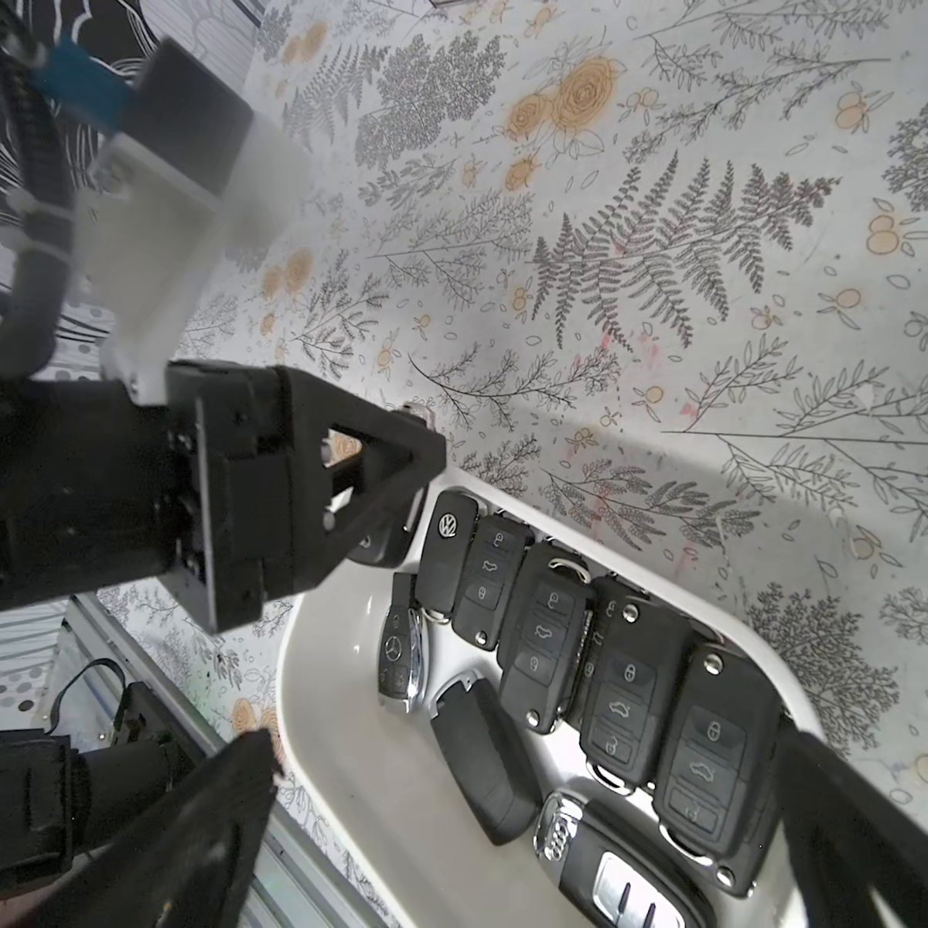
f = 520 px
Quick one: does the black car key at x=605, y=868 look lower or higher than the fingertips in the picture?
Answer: Lower
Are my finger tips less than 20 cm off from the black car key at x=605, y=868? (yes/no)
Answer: Yes
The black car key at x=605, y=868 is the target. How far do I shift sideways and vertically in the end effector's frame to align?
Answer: 3.4 cm to the right / 15.2 cm down
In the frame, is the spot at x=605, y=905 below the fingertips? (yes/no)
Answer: Yes
